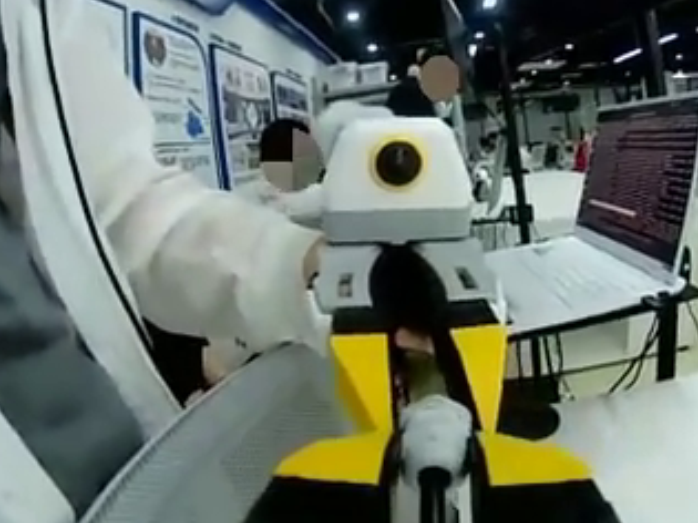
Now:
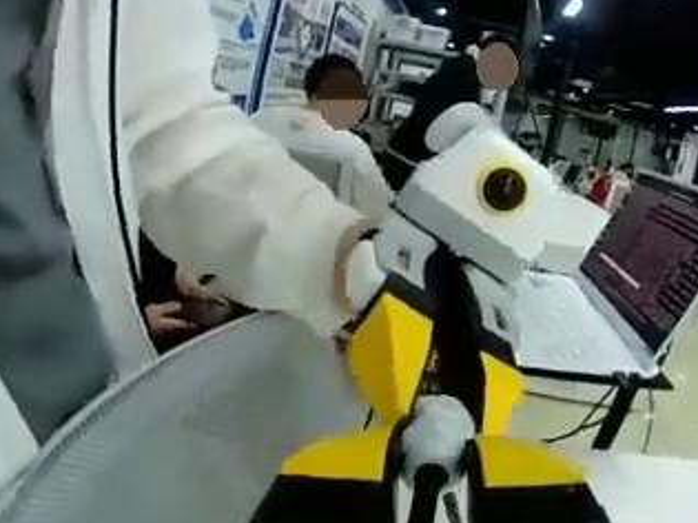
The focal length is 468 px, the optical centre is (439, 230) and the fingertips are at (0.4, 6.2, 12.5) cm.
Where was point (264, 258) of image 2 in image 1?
[244, 304]
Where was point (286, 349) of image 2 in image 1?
[306, 378]
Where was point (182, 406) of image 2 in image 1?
[216, 452]
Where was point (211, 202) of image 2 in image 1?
[183, 267]
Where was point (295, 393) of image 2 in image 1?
[329, 418]
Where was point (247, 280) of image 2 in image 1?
[240, 329]
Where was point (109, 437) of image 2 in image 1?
[149, 492]
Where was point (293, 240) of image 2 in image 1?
[261, 279]
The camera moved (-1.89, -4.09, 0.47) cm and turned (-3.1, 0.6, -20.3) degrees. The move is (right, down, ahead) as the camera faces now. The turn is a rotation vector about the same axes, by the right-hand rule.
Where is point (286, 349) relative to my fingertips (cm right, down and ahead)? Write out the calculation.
Same point in image 1: (306, 378)
Lens distortion: small
Without the rotation = (306, 378) rotated by (3.1, -0.6, 20.3) degrees = (264, 296)
Disparity in y = 296 − 349 = -53 px
Pixels from centre = 296 − 230 = 66 px
Depth = (focal length × move down − pixels from centre × move ahead) / disparity = (468 × (-4.09) − 66 × 0.47) / (-53) = (-1914.12 − 31.02) / (-53) = -1945.14 / (-53) = 36.7 cm
Right of the camera ≈ -12.7 cm
Down from the camera ≈ 9.9 cm
Offset = (right, down, depth) − fingertips = (-12.7, 9.9, 36.7) − (0.4, 6.2, 12.5) = (-13.1, 3.7, 24.2) cm
Between the fingers? no
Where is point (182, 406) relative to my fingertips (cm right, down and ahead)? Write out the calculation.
Same point in image 1: (216, 452)
Lens distortion: too large to triangulate
Estimated depth ≈ 23.5 cm
Right of the camera ≈ -15.3 cm
Down from the camera ≈ 10.5 cm
Offset = (right, down, depth) − fingertips = (-15.3, 10.5, 23.5) − (0.4, 6.2, 12.5) = (-15.7, 4.3, 11.0) cm
Between the fingers? no
